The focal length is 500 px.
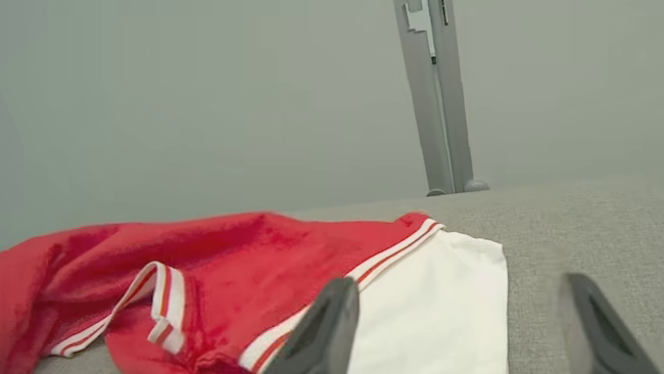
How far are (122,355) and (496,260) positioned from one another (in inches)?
9.09

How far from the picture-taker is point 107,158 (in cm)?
89.8

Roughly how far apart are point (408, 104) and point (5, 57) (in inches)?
23.58

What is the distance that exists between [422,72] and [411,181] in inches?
6.50

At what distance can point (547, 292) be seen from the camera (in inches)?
10.84

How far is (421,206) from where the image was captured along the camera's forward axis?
443 mm

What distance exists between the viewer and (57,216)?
0.970m

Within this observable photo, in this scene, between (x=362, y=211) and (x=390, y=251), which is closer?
(x=390, y=251)

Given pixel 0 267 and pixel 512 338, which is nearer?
pixel 512 338

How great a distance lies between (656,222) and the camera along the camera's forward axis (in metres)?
0.317

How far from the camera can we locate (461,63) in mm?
703

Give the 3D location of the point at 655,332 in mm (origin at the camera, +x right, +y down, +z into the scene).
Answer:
(163, 73, 224)

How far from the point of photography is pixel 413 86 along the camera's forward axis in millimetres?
729

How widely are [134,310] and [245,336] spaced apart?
0.120m

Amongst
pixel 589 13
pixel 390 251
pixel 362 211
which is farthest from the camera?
pixel 589 13

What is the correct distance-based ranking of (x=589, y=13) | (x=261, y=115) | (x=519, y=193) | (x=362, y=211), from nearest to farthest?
1. (x=519, y=193)
2. (x=362, y=211)
3. (x=589, y=13)
4. (x=261, y=115)

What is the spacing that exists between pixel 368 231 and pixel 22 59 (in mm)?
725

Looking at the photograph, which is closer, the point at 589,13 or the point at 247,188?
the point at 589,13

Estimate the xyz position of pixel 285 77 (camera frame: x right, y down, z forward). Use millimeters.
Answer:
(-61, -154, 769)

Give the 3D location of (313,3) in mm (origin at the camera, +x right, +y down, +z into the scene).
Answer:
(-20, -241, 719)

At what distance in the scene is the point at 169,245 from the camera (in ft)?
1.181

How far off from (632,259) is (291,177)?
23.74 inches

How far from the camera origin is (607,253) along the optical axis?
295mm
